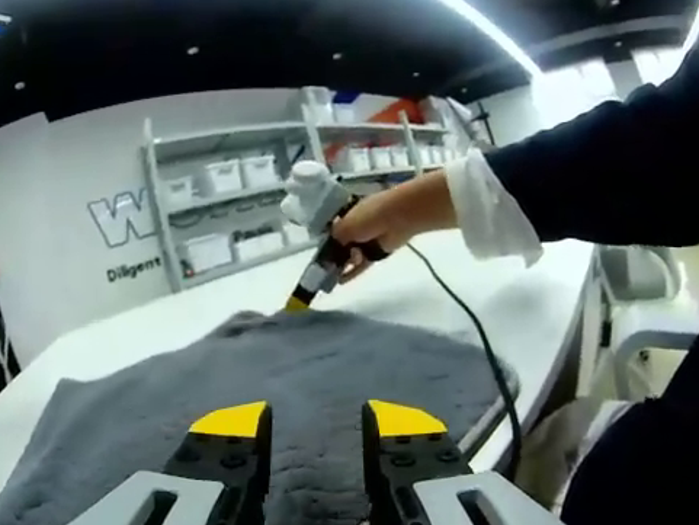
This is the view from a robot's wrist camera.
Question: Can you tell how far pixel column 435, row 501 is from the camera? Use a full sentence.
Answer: Pixel column 435, row 501 appears at a camera distance of 0.2ft.

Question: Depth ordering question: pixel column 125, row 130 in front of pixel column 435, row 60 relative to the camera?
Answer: yes

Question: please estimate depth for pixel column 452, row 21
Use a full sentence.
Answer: The distance between the lens and pixel column 452, row 21 is 8.8ft.

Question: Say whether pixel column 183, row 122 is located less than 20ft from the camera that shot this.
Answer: yes

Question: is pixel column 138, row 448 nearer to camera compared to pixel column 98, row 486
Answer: no

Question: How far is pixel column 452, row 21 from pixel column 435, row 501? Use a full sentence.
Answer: A string stretched from pixel column 452, row 21 to pixel column 435, row 501 would measure 13.6ft.

